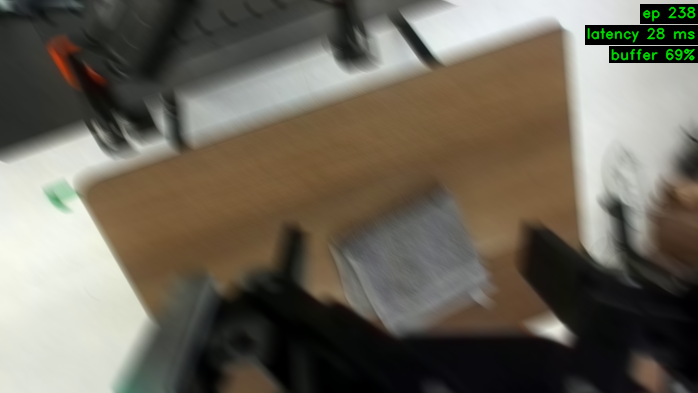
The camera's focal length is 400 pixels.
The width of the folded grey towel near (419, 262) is 19.5 centimeters.
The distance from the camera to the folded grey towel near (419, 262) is 57.1 centimeters.
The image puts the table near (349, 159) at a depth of 51.9 centimeters.
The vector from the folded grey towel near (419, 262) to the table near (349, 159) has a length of 18.2 centimeters.
